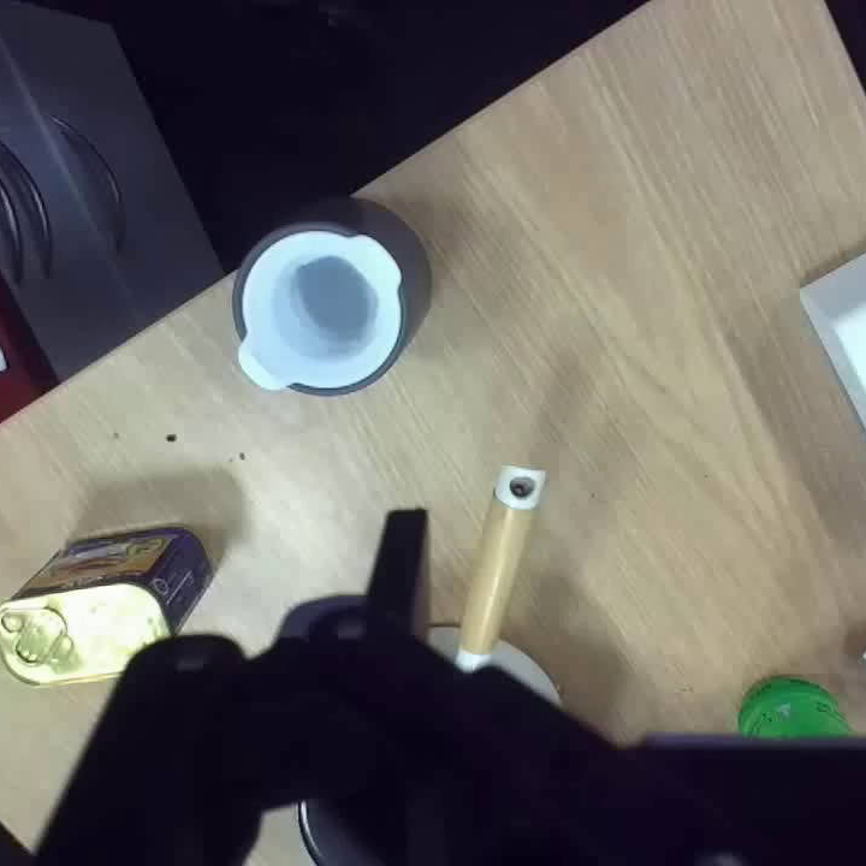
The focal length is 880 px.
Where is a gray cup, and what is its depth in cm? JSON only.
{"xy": [332, 284], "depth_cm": 49.5}
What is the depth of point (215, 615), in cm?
59.0
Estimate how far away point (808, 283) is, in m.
0.508
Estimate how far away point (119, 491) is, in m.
0.561
